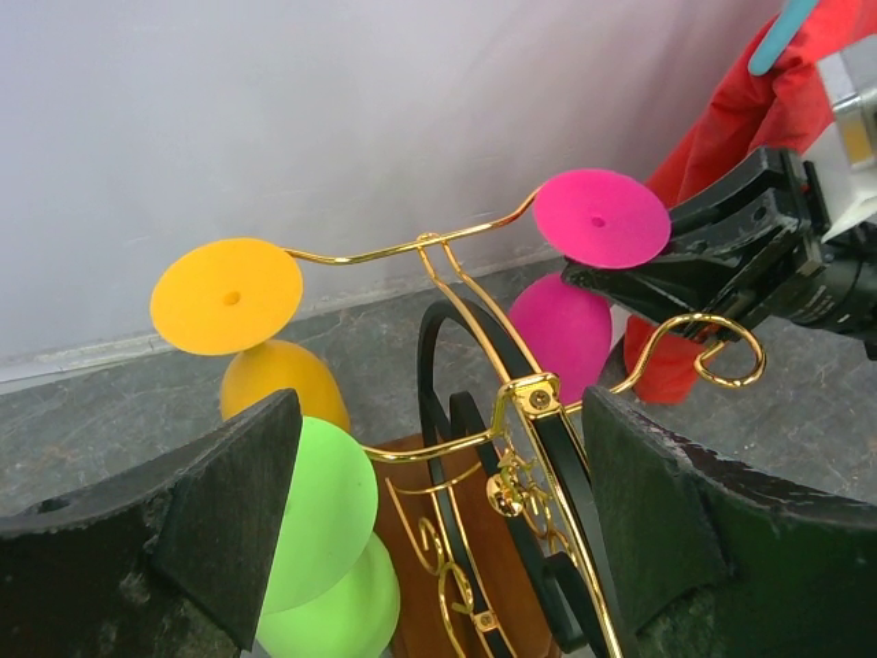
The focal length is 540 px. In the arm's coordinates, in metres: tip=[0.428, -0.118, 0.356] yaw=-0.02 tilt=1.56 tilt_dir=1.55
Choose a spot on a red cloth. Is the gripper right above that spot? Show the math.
Red cloth: pixel (777, 108)
Going straight down, the gripper lands at: (429, 626)
Error right in the image ~ 0.185 m
Error up in the image ~ 0.195 m
Image right, in the arm's axes = (cos(yaw), sin(yaw)) = (cos(-0.02), sin(-0.02)) = (1.000, -0.020)
Image up, in the arm's axes = (-sin(yaw), cos(yaw)) = (0.020, 1.000)
Move = error right * image right + error up * image up = 0.185 * (1.000, -0.020) + 0.195 * (0.020, 1.000) = (0.189, 0.191) m
New position = tip + move = (0.428, -0.118) + (0.189, 0.191) = (0.617, 0.073) m
Distance to move = sqrt(0.189**2 + 0.191**2) = 0.269 m
Lined up (within 0.02 m)? 0.269 >= 0.02, so no
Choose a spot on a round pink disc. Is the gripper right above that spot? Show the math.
Round pink disc: pixel (600, 218)
Going straight down, the gripper lands at: (429, 626)
Error right in the image ~ 0.090 m
Error up in the image ~ 0.153 m
Image right, in the arm's axes = (cos(yaw), sin(yaw)) = (cos(-0.02), sin(-0.02)) = (1.000, -0.020)
Image up, in the arm's axes = (-sin(yaw), cos(yaw)) = (0.020, 1.000)
Move = error right * image right + error up * image up = 0.090 * (1.000, -0.020) + 0.153 * (0.020, 1.000) = (0.093, 0.151) m
New position = tip + move = (0.428, -0.118) + (0.093, 0.151) = (0.521, 0.033) m
Distance to move = sqrt(0.093**2 + 0.151**2) = 0.177 m
Lined up (within 0.02 m)? 0.177 >= 0.02, so no
